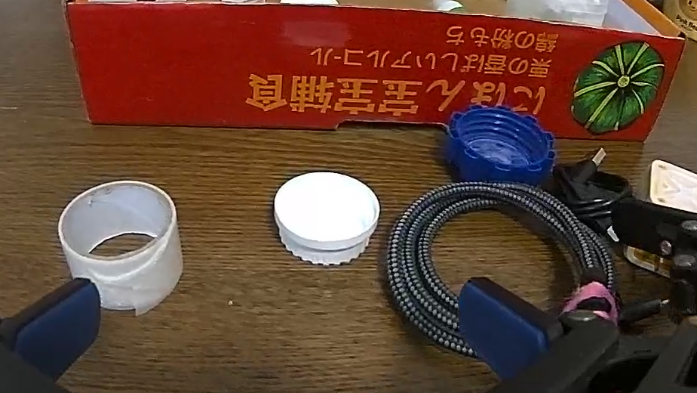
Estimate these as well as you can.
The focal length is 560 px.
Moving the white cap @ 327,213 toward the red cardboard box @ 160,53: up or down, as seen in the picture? up
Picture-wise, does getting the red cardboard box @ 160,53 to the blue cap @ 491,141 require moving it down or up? down
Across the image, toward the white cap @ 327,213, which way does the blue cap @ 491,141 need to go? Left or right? left
